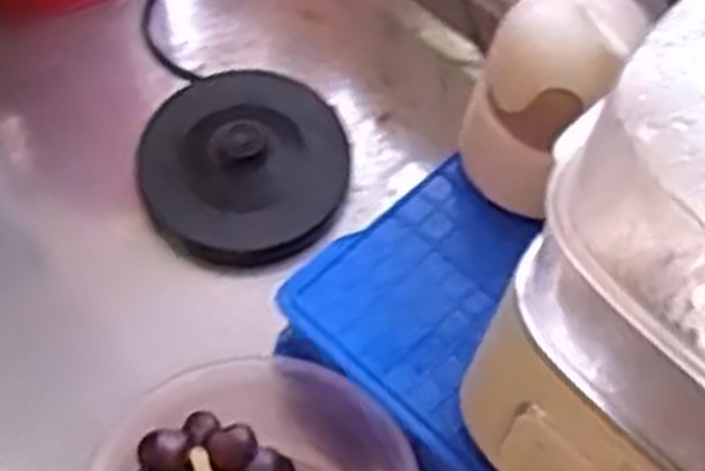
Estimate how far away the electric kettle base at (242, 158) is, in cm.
77.4
